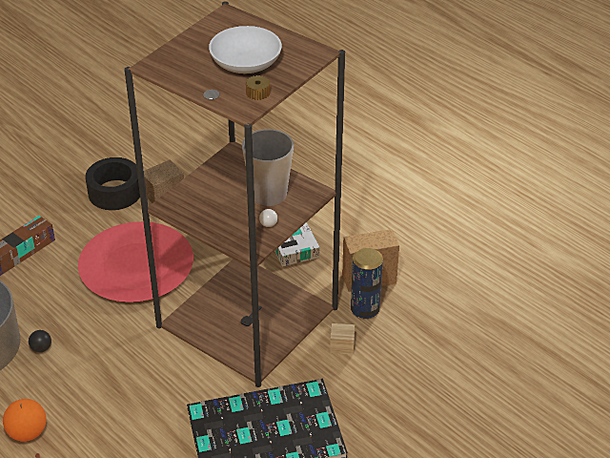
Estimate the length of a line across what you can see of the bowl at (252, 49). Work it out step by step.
Actual size ~ 10.4 cm
Edge pixels: (210, 49), (280, 49)
Apparent size = 280 - 210 = 70 px
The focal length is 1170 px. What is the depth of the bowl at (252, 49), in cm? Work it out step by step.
Distance from the camera = focal length * actual size / apparent size = 1170 * 10.4 / 70 = 173.8 cm
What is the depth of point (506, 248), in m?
2.250
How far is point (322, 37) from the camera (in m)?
2.781
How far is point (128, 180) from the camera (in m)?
2.322
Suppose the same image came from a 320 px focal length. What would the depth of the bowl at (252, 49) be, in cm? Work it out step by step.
Distance from the camera = focal length * actual size / apparent size = 320 * 10.4 / 70 = 47.5 cm
